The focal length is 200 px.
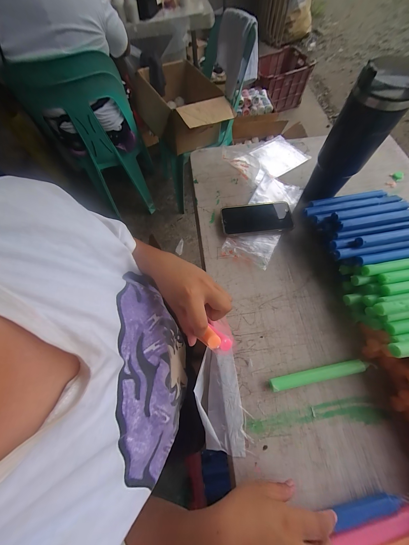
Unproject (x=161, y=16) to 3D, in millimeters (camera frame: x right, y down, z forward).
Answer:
(-198, -1186, 916)

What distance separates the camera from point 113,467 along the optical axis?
0.189m

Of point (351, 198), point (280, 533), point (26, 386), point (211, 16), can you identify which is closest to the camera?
point (26, 386)

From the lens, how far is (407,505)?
26.1 cm

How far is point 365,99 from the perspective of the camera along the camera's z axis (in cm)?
29.8

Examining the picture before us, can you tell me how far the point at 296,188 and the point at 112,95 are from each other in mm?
803

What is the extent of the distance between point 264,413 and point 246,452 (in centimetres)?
5.9

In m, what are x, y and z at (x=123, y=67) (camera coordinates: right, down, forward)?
(-0.372, -0.942, 0.908)

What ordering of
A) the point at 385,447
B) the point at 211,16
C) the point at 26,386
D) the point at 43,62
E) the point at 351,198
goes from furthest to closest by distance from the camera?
the point at 211,16 → the point at 43,62 → the point at 351,198 → the point at 385,447 → the point at 26,386

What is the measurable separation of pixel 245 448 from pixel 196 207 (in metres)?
0.471

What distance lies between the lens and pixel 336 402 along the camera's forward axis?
1.047 ft

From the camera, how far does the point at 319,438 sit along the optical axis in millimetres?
300

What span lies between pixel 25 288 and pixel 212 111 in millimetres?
1052

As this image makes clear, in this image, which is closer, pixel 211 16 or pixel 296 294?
pixel 296 294

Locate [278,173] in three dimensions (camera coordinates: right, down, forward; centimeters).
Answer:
(19.5, -26.2, 52.2)

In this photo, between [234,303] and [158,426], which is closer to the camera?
[158,426]

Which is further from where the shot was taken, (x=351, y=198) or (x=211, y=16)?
(x=211, y=16)

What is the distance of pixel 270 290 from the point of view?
1.295ft

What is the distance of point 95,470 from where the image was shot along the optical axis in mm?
175

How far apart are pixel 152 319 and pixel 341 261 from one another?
0.363m

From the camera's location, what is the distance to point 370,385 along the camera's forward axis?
324 millimetres

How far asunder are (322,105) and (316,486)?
2.673 m

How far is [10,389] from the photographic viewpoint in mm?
147
